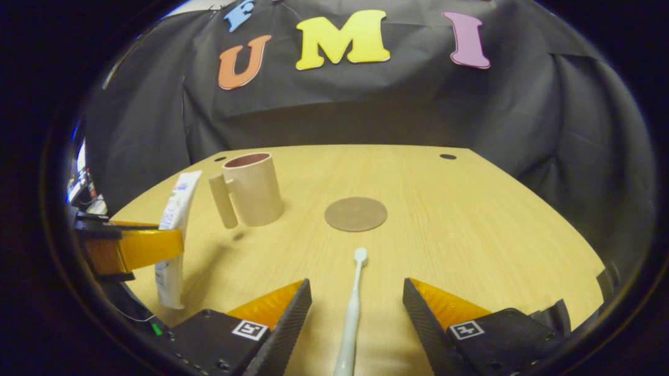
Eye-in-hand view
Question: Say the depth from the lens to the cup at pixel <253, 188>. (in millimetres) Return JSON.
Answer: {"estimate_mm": 242}

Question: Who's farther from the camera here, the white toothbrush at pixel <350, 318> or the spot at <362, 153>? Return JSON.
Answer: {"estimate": "spot at <362, 153>"}

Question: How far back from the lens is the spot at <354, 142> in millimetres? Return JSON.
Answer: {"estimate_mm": 691}

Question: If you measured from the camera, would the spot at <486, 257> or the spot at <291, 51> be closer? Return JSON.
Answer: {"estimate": "spot at <486, 257>"}

